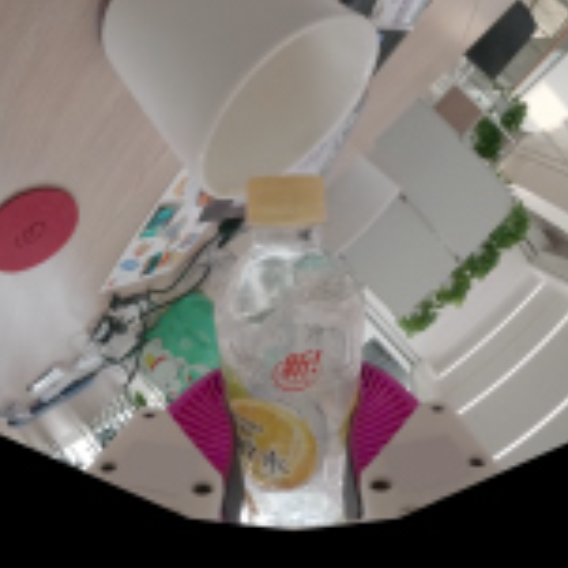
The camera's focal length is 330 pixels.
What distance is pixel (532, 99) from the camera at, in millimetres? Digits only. 3277
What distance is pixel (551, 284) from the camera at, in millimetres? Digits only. 6003
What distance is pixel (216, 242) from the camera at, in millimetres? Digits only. 532
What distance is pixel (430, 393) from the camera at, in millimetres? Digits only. 7351
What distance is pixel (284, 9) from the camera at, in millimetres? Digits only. 68
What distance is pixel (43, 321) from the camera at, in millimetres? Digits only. 297
